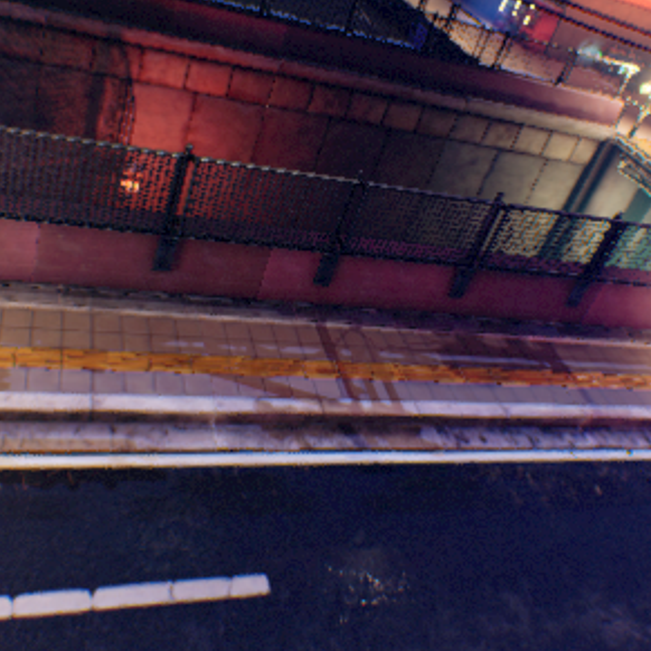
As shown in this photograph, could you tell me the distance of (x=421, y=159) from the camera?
22330 millimetres

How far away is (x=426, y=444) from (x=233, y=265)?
11.5ft

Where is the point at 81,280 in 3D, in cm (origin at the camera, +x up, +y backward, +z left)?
(65, -944, 320)

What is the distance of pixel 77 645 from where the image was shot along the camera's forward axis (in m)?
6.46

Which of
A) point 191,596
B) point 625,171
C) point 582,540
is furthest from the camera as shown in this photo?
point 625,171

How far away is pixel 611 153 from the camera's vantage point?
23.6 meters

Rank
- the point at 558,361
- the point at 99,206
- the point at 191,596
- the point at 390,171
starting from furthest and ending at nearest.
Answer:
the point at 390,171 → the point at 558,361 → the point at 99,206 → the point at 191,596

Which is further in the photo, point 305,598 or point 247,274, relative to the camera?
point 247,274

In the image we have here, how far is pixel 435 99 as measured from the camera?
2075 centimetres

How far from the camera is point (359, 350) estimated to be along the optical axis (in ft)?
33.9

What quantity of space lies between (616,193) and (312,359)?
730 inches

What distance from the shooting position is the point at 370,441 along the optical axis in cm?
931

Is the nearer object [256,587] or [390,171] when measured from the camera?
[256,587]

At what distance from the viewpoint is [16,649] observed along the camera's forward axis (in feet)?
20.6

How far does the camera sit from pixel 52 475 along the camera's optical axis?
757 cm

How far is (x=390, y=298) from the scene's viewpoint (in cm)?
1114

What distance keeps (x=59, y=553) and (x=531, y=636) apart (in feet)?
15.7

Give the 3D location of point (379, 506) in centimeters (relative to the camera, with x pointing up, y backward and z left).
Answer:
(-199, -859, -62)

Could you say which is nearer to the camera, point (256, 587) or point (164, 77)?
point (256, 587)

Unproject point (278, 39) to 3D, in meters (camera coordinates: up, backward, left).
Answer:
(7.89, -18.62, 1.28)

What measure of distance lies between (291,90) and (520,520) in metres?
14.2

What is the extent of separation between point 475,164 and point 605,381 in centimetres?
1296

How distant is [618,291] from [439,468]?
5385mm
